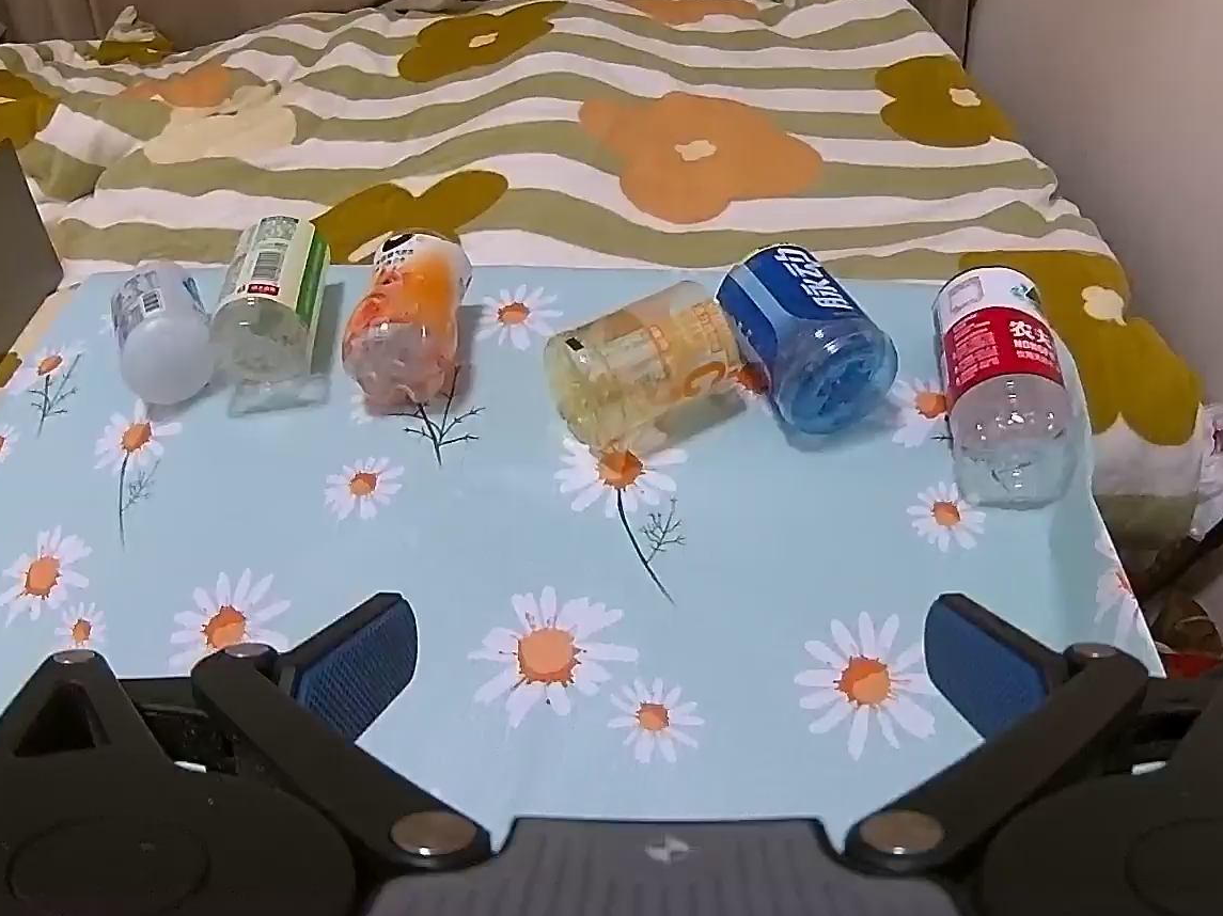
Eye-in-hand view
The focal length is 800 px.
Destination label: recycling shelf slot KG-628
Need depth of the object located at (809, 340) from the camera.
36.6 centimetres
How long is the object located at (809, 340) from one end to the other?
10.1 centimetres
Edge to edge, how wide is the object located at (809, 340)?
6.0 centimetres
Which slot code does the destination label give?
KG-628
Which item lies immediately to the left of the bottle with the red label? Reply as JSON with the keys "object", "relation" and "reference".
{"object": "blue bottle", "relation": "left of", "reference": "bottle with the red label"}
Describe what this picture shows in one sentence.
A two-fingered gripper faces a row of six plastic bottles lying on a light blue daisy-patterned surface, with a striped floral bedspread behind them.
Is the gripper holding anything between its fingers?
No, the gripper is open and empty.
